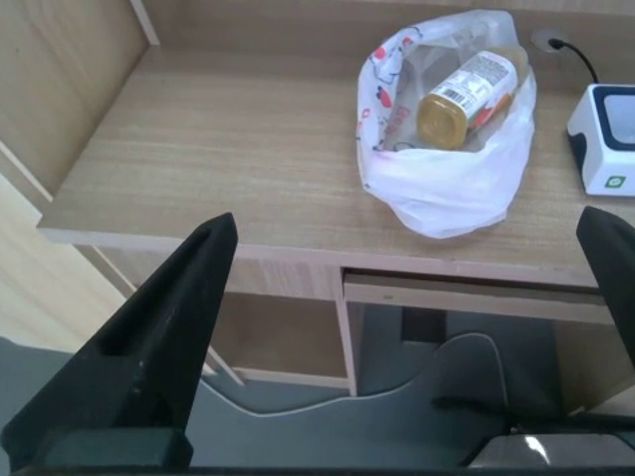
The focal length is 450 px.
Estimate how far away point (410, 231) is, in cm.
46.9
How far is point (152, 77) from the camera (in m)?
0.61
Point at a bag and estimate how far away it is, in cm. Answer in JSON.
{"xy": [446, 189], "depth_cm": 41.4}
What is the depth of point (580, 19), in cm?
69.4
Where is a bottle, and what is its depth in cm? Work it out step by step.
Location: (473, 95)
Edges: (454, 73), (491, 117)
Size in pixels = sqrt((491 - 454)**2 + (117 - 73)**2) = 57 px
Actual size ~ 6.7 cm
Depth = focal length * actual size / size in pixels = 450 * 6.7 / 57 = 52.9 cm
